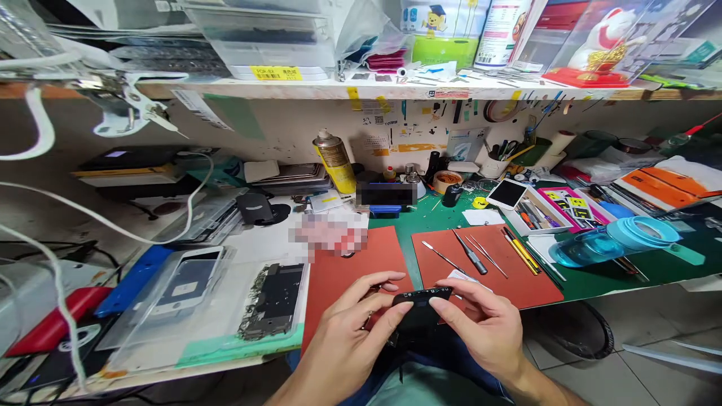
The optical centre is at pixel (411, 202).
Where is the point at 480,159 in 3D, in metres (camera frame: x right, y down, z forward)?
(0.237, -0.198, 0.616)

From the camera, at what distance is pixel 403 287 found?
347 mm

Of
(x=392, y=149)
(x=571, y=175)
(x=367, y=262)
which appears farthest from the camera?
(x=571, y=175)

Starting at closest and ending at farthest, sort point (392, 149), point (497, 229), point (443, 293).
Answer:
point (443, 293)
point (497, 229)
point (392, 149)

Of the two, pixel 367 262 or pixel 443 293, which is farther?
pixel 367 262

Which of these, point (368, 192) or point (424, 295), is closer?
point (424, 295)

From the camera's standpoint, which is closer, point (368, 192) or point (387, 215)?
point (387, 215)

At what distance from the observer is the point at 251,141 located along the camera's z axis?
1.525ft

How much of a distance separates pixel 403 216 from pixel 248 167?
540mm

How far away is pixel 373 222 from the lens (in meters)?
0.461

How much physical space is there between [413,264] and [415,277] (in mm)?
32

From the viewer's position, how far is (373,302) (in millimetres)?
189

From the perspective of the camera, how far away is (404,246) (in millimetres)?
411

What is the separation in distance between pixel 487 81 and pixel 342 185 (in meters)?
0.421

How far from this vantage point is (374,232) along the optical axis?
0.442 metres

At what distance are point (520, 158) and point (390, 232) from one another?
0.517m

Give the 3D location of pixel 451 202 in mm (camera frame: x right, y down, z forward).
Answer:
(111, -4, 497)

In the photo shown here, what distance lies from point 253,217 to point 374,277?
1.256 feet

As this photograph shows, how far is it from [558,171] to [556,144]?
139mm

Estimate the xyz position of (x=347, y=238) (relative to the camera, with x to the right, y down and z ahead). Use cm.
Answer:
(-15.3, 11.0, 42.6)

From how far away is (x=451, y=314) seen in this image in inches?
7.63

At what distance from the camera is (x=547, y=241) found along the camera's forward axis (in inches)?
17.72

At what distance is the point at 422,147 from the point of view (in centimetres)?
54.2
